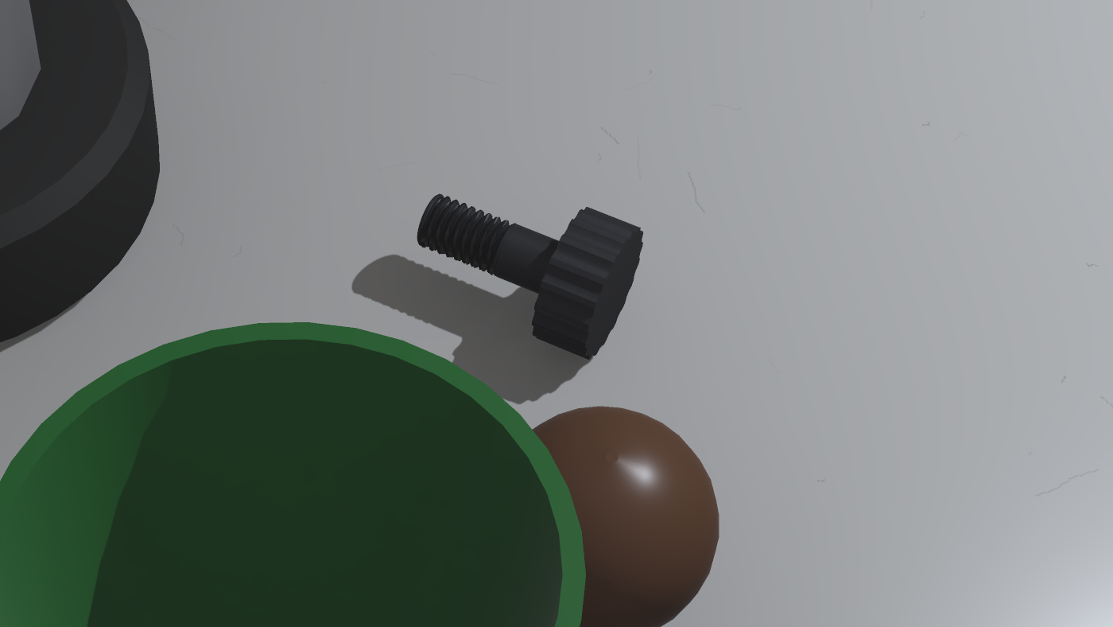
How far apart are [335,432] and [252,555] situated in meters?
0.031

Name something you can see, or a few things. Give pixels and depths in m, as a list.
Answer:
- bolt [537,262]: 0.420 m

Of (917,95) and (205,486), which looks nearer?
(205,486)

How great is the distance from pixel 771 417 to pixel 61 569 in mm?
178

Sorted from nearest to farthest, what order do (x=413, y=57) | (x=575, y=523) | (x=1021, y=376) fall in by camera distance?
(x=575, y=523) < (x=1021, y=376) < (x=413, y=57)

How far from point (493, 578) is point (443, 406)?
0.094ft

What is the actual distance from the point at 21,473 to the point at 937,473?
208mm

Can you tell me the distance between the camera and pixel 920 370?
0.434 metres

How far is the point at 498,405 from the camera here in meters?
0.282

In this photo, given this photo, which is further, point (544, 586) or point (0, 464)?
point (0, 464)

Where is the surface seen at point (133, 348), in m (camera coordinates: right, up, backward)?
(-0.086, -0.007, -0.424)

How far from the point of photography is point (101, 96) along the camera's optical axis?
1.374ft

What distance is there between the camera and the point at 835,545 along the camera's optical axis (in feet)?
1.331

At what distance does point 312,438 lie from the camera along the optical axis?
0.301 metres

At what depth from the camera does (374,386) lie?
29.1 cm

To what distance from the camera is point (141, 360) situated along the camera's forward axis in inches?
11.13

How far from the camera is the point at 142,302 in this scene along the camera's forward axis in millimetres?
431

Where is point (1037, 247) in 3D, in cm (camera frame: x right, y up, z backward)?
(10.6, 1.5, -45.8)
